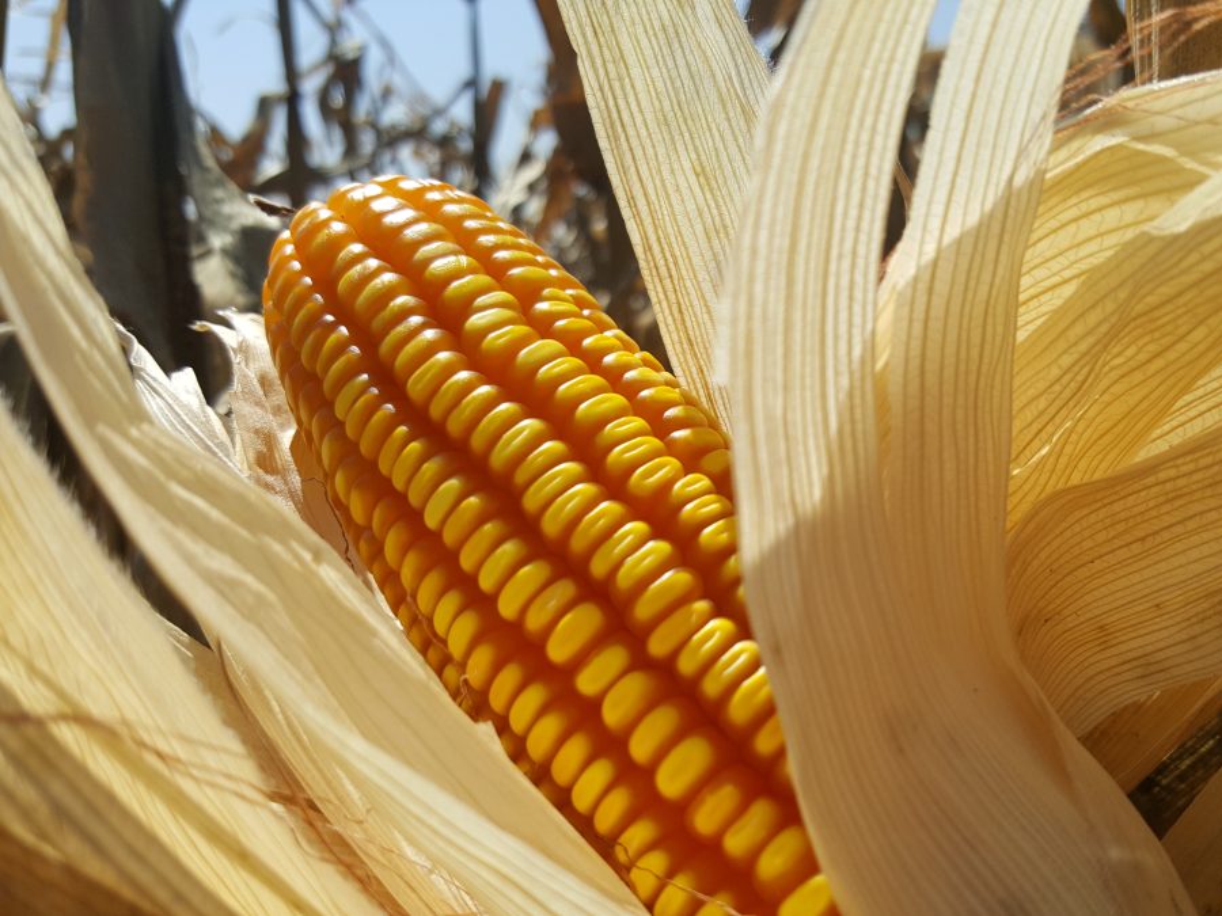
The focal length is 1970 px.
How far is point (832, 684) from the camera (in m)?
0.224
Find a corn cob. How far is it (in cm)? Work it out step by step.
Pixel: (546, 535)
Edge pixels: (341, 189), (774, 911)
Size in the image = √((774 − 341)² + (911 − 189)²) = 842 px
Physical size ≈ 11.5 cm
Distance = focal length × physical size / size in the image = 1970 × 11.5 / 842 = 26.9 cm
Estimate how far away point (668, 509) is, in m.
0.264
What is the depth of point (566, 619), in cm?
25.8
